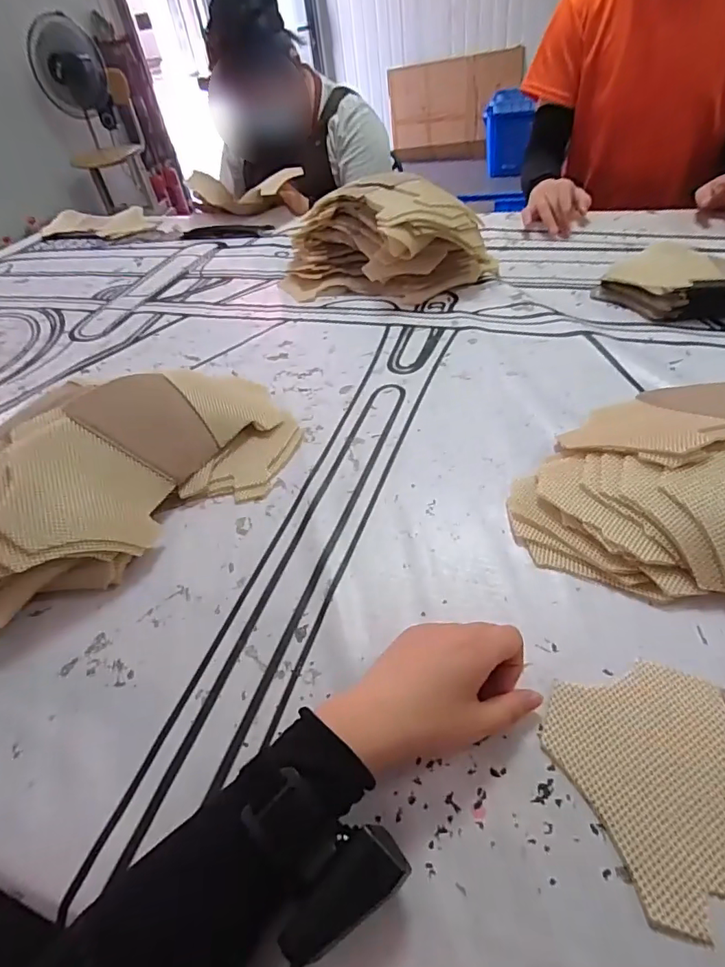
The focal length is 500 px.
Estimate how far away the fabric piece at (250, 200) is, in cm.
115.0
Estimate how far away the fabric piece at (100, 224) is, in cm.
126.3
